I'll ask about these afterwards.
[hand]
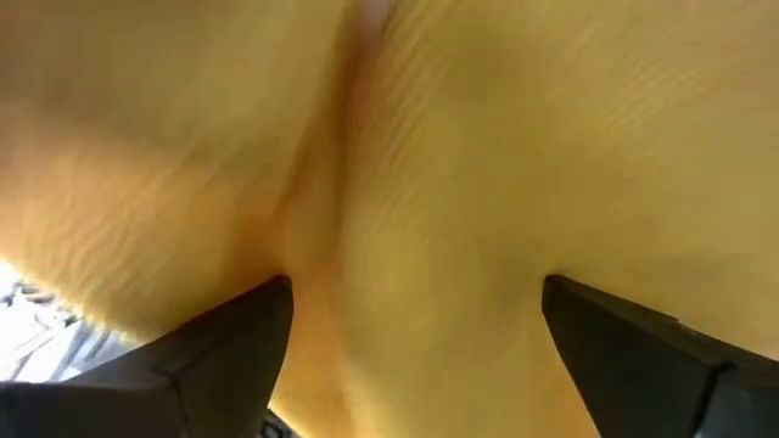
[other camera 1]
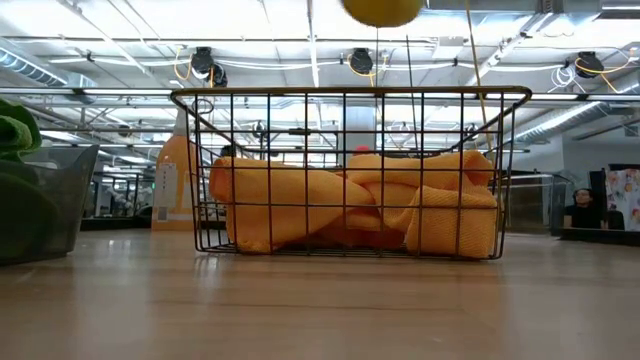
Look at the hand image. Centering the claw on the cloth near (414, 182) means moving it 0.005 m to the left and 0.032 m up.
